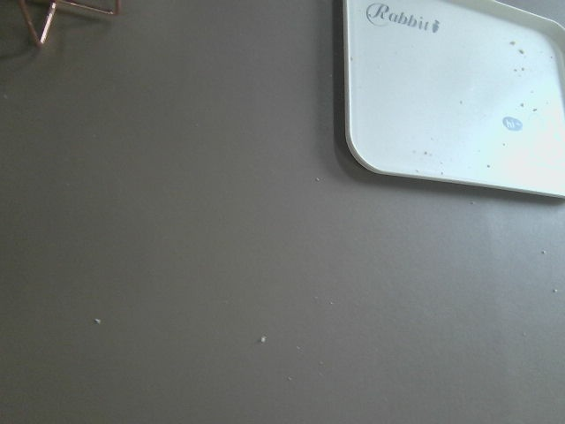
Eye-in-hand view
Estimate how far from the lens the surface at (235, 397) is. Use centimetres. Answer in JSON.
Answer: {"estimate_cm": 28.2}
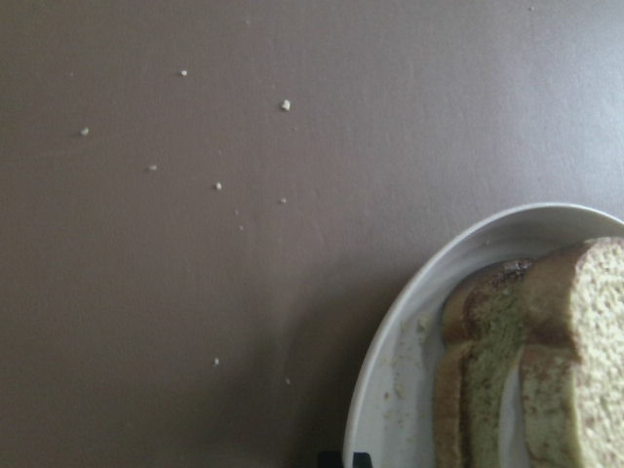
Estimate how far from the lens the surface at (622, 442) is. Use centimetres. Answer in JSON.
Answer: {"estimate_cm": 13.4}
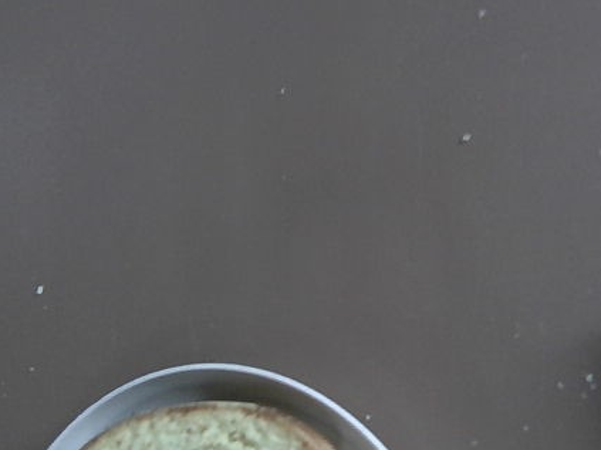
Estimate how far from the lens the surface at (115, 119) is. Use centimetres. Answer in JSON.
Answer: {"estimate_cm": 34.8}
